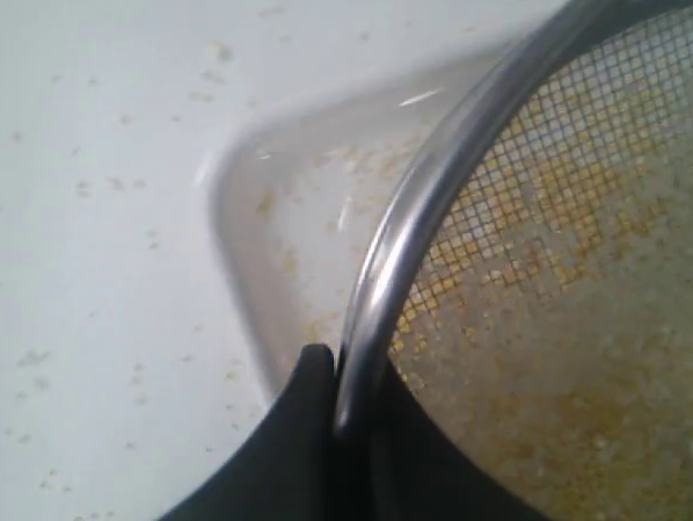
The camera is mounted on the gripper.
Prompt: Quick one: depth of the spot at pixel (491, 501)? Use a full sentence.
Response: The spot at pixel (491, 501) sits 67 millimeters from the camera.

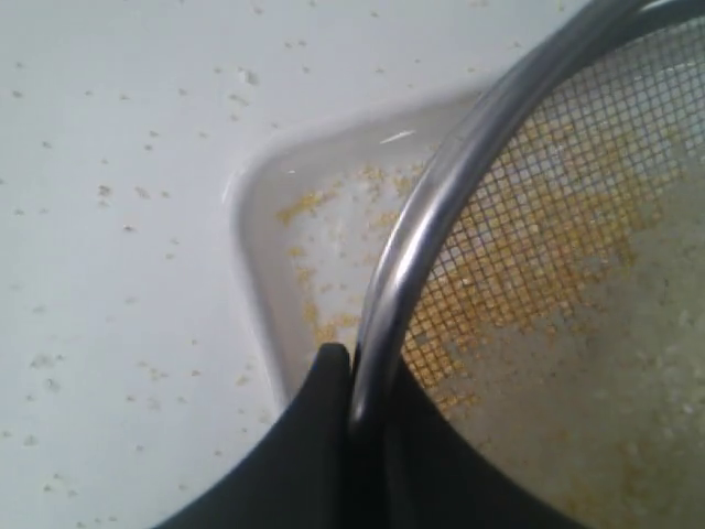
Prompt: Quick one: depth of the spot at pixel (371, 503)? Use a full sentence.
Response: The spot at pixel (371, 503) sits 86 millimeters from the camera.

